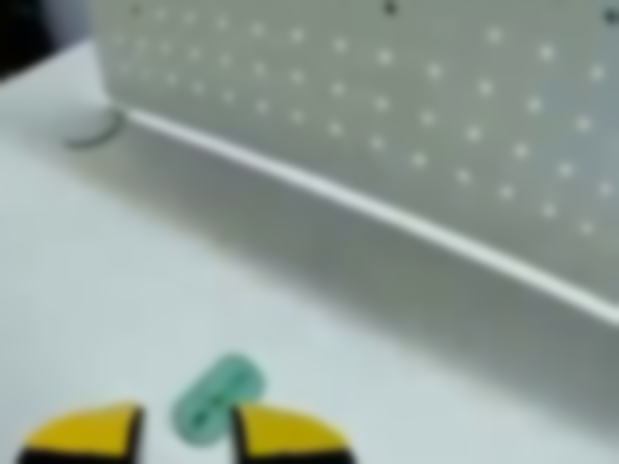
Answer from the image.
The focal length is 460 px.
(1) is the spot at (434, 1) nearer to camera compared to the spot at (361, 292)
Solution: Yes.
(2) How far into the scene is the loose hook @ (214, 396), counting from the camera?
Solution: It's roughly 18.2 centimeters from the lens.
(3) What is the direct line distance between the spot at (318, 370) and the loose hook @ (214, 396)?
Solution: It comes to 5.0 centimeters.
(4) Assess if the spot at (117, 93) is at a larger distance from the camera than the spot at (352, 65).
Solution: Yes.
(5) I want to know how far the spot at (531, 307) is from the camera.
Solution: Around 23.7 centimeters.
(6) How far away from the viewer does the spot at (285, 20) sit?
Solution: Looks like 22.9 centimeters.
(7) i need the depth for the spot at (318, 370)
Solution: I'd estimate 20.7 centimeters.
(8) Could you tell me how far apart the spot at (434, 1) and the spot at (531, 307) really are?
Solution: ~16.8 centimeters
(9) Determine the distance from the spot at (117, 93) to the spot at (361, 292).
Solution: The distance is about 25.8 centimeters.
